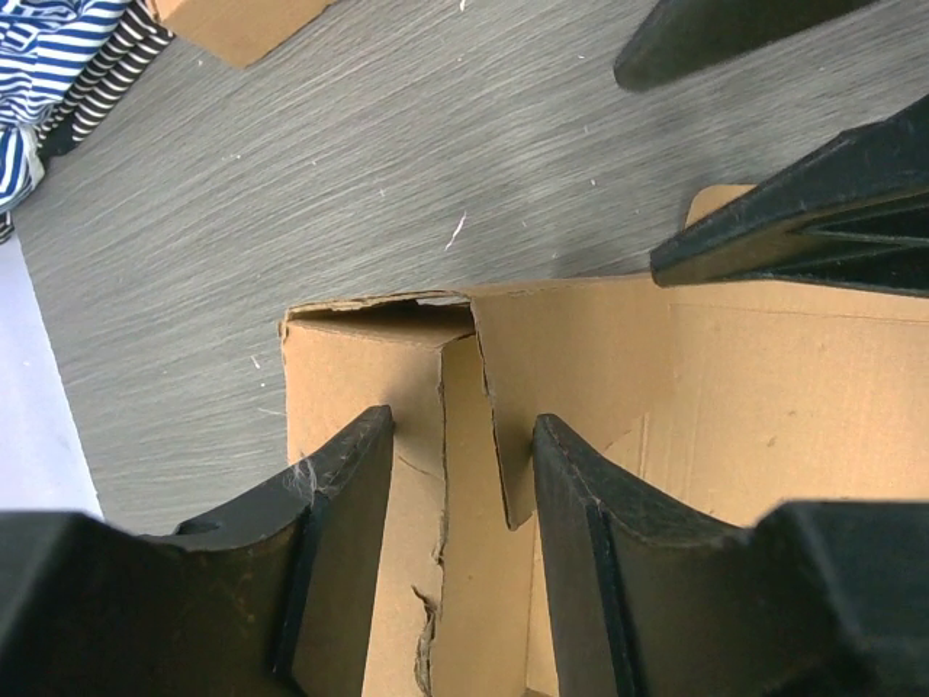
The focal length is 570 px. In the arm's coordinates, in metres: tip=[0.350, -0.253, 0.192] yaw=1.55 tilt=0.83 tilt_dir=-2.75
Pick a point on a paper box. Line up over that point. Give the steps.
Paper box: pixel (743, 395)
Spot straight below the gripper: (456, 416)
Offset right in the picture ≈ 0.076 m
Offset up in the picture ≈ -0.021 m, after correcting for the viewing angle (in raw pixels, the point is above the landing spot)
Picture right, in the arm's axes = (cos(yaw), sin(yaw)) = (cos(1.55), sin(1.55)) = (0.021, 1.000)
Picture up, in the arm's axes = (-sin(yaw), cos(yaw)) = (-1.000, 0.021)
Move = offset right × picture right + offset up × picture up = 0.076 × (0.021, 1.000) + (-0.021) × (-1.000, 0.021) = (0.023, 0.076) m
New position = tip + move = (0.350, -0.253) + (0.023, 0.076) = (0.373, -0.177) m
Distance to move = √(0.023² + 0.076²) = 0.079 m
Lined up before moving (within 0.02 m)? 0.079 ≥ 0.02, so no
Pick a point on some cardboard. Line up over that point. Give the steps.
Cardboard: pixel (243, 29)
Spot straight below the gripper: (456, 416)
Offset right in the picture ≈ -0.212 m
Offset up in the picture ≈ 0.183 m
Picture right, in the arm's axes = (cos(yaw), sin(yaw)) = (cos(1.55), sin(1.55)) = (0.021, 1.000)
Picture up, in the arm's axes = (-sin(yaw), cos(yaw)) = (-1.000, 0.021)
Move = offset right × picture right + offset up × picture up = -0.212 × (0.021, 1.000) + 0.183 × (-1.000, 0.021) = (-0.187, -0.208) m
New position = tip + move = (0.350, -0.253) + (-0.187, -0.208) = (0.163, -0.461) m
Distance to move = √((-0.187)² + (-0.208)²) = 0.280 m
Lined up before moving (within 0.02 m)? 0.280 ≥ 0.02, so no
